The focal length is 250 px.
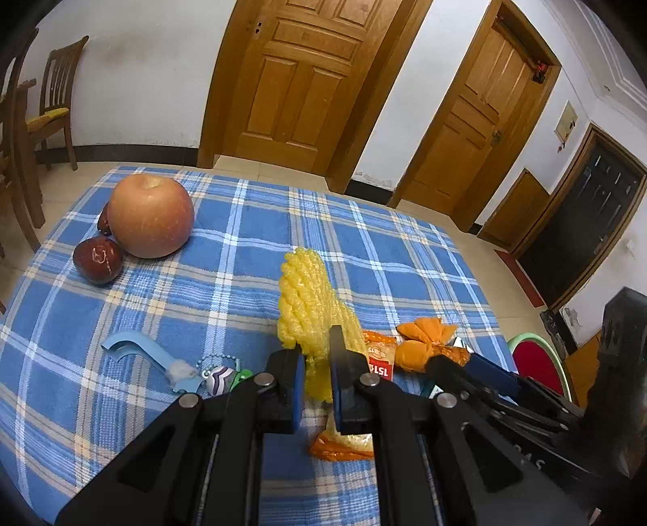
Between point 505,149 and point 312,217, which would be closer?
point 312,217

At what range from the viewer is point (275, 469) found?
105mm

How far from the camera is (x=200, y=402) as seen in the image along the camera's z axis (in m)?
0.063

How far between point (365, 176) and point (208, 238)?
1.526 m

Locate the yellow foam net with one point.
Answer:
(301, 299)

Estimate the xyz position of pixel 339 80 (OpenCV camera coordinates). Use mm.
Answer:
(120, -1168, 1228)

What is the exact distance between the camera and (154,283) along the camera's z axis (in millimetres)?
159

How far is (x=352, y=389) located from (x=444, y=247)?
340mm

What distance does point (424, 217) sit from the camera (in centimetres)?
189.7

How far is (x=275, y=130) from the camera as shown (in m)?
1.441

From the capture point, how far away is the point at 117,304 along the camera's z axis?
13.5 centimetres

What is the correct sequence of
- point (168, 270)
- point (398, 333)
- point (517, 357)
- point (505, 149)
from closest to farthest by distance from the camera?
1. point (168, 270)
2. point (398, 333)
3. point (517, 357)
4. point (505, 149)

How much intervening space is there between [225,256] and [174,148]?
4.734 ft

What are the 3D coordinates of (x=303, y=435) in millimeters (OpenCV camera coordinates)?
(-10, 101, 126)

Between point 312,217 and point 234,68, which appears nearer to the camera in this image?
point 312,217

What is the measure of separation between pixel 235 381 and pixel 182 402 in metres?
0.064

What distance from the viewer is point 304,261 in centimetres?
12.4

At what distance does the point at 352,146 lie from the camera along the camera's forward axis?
1395mm
